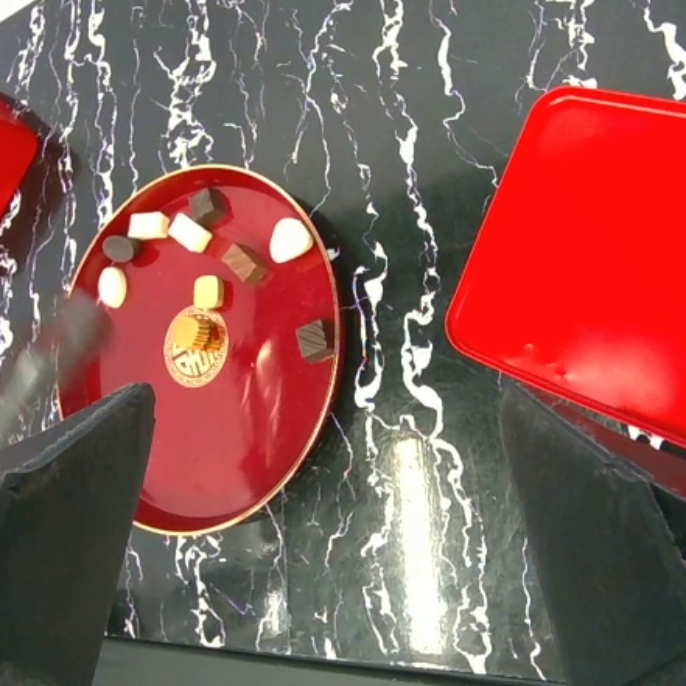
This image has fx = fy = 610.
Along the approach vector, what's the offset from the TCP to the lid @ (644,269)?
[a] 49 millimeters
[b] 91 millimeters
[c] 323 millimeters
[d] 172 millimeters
[d] 172 millimeters
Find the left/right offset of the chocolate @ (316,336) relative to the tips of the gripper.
8 millimeters to the left.
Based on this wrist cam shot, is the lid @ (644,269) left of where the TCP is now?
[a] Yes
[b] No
[b] No
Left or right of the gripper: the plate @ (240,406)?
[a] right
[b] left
[b] left
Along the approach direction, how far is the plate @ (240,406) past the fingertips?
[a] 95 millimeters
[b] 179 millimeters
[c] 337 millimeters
[b] 179 millimeters
